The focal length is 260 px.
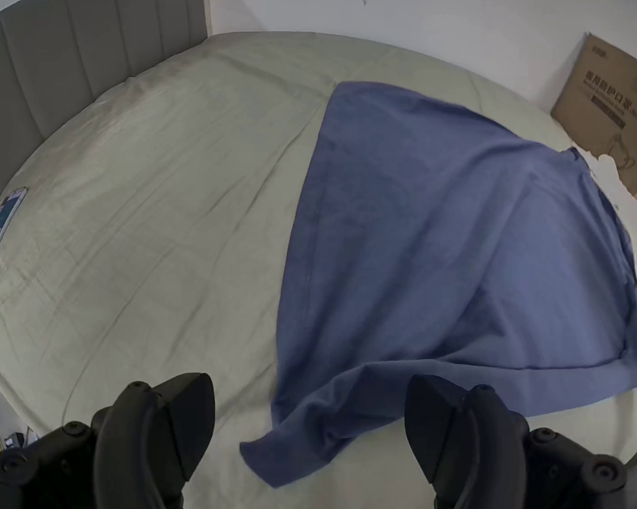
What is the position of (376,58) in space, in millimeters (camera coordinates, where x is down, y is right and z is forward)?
(-514, 154, 535)

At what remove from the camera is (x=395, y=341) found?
15.0 centimetres

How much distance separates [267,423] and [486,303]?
0.565 feet

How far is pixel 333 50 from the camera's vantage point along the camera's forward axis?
1.784 feet

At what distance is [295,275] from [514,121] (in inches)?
25.52

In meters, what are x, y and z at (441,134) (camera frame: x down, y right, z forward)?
(-0.172, 0.175, 0.313)

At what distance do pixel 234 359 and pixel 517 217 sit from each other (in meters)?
0.316

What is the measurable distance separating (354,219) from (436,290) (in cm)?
8.5

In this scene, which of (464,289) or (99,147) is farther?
(99,147)

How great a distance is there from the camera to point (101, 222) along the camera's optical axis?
185 millimetres

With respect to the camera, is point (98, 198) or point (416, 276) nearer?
point (416, 276)

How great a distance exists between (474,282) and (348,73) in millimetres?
455

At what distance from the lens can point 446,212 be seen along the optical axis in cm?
22.3

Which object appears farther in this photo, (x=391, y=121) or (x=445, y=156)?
(x=391, y=121)

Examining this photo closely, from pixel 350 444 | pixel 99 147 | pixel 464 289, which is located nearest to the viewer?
pixel 350 444

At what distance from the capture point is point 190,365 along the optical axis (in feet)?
0.432

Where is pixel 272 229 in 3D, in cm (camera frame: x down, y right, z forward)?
(-1.9, -3.5, 19.2)

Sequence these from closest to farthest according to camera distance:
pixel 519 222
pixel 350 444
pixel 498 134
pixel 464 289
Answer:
pixel 350 444, pixel 464 289, pixel 519 222, pixel 498 134

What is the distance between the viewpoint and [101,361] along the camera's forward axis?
12.2 cm

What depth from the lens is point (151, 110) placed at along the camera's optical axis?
309 mm

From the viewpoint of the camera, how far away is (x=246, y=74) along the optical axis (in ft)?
1.273

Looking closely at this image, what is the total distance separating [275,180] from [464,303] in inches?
7.35

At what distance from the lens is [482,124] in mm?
351
